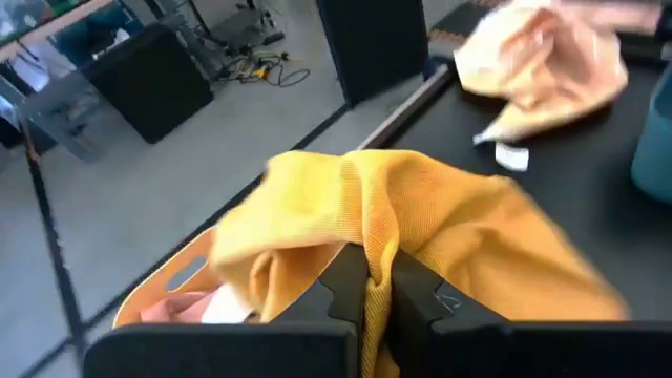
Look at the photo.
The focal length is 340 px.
1. The salmon pink towel at (180, 309) farther than the mustard towel at (368, 236) by (cm)?
around 32.1 centimeters
2. The mustard towel at (368, 236) is how far from the salmon pink towel at (180, 309) (cm)?
around 40.0 centimeters
3. Say which is more distant from the camera: point (446, 160) or point (249, 85).
point (249, 85)
4. depth of point (589, 21)
Answer in cm.
around 54.5 centimeters
5. Could you estimate how far point (582, 82) is from the camera (cm)?
around 54.3 centimeters
6. Can you measure point (249, 85) to point (589, 21) (cm)?
around 242.3 centimeters
7. Point (25, 154) nearer to the lens than point (174, 148)? Reply YES or NO.
NO
8. What's the z-distance of point (257, 47) from the camera (cm)?
around 301.2 centimeters
